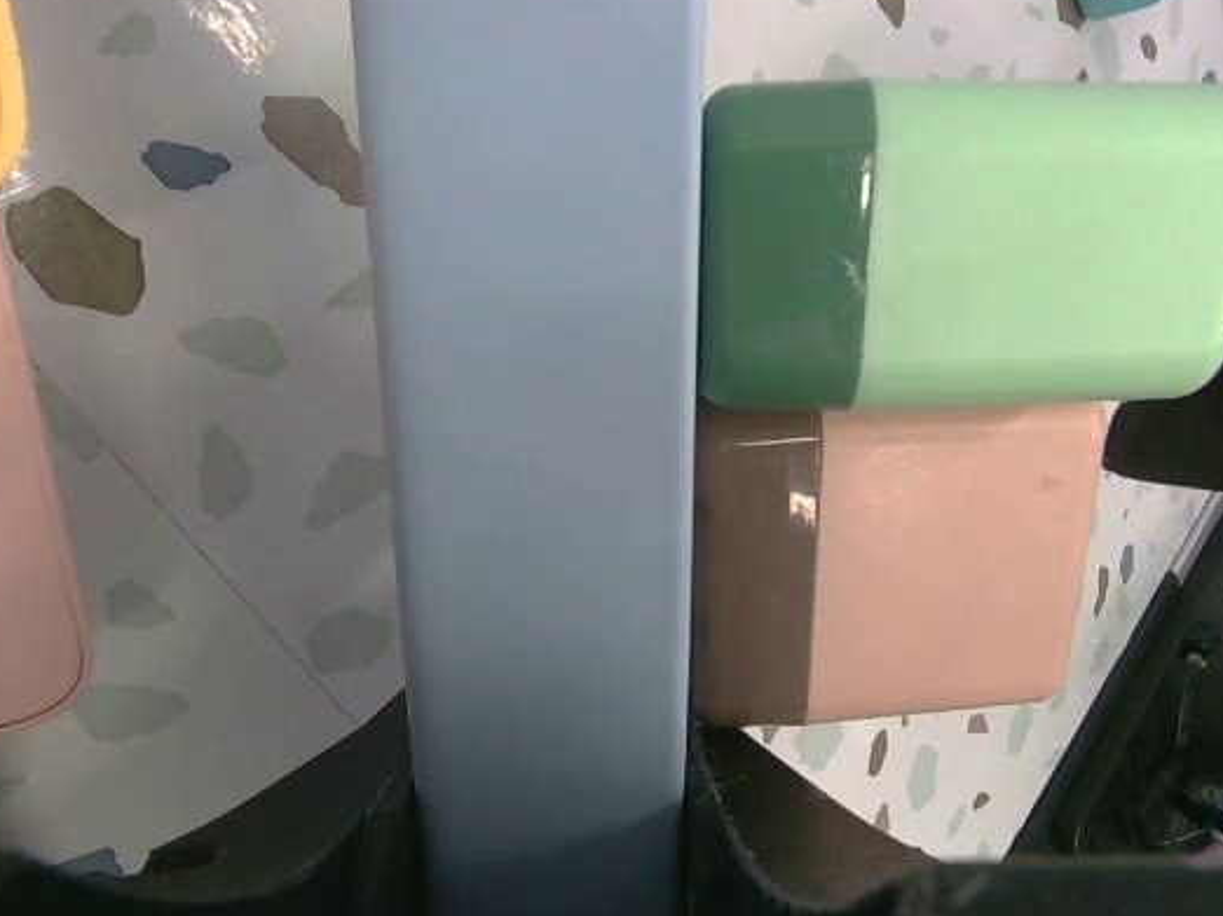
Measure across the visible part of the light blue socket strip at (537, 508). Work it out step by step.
Actual size ≈ 2.5 cm
Edges: (397, 508), (689, 508)
Apparent size = 689 - 397 = 292 px
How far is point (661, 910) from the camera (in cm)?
8.5
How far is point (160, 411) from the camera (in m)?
0.137
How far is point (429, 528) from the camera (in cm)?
7.7
